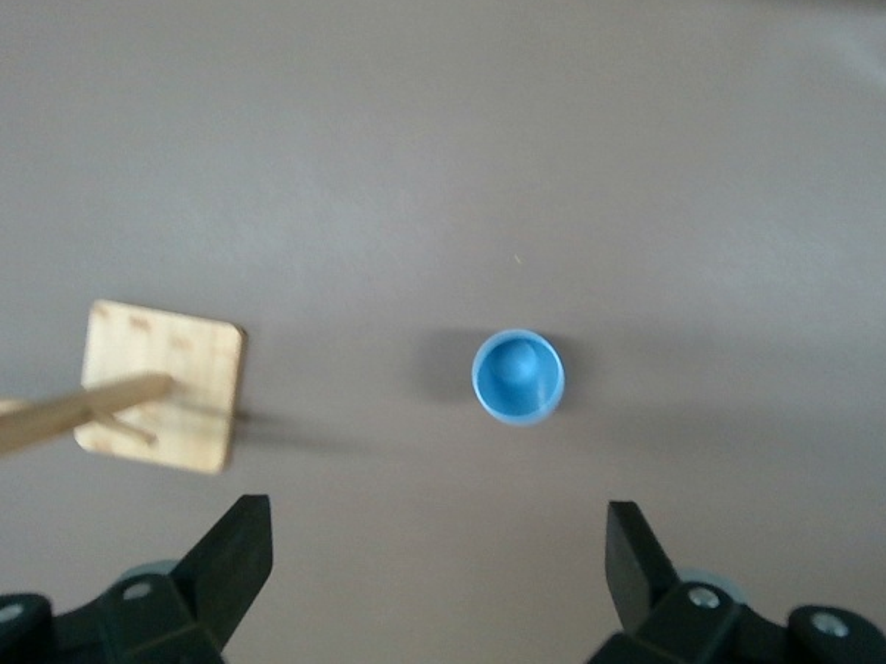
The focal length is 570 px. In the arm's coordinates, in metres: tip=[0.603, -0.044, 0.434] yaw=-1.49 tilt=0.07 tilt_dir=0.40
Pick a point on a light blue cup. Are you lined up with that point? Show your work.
Light blue cup: at (518, 377)
Spot straight below the gripper: (475, 371)
Offset right in the image: about 0.044 m
Offset up in the image: about -0.010 m
Image right, in the arm's axes = (cos(yaw), sin(yaw)) = (cos(-1.49), sin(-1.49)) = (0.081, -0.997)
Image up, in the arm's axes = (-sin(yaw), cos(yaw)) = (0.997, 0.081)
Move = offset right * image right + offset up * image up = 0.044 * (0.081, -0.997) + (-0.010) * (0.997, 0.081) = (-0.006, -0.045) m
Target = tip + move = (0.603, -0.044) + (-0.006, -0.045) = (0.597, -0.089) m
Length of the move = sqrt((-0.006)^2 + (-0.045)^2) = 0.045 m
Lined up (within 0.02 m)? 0.045 >= 0.02, so no
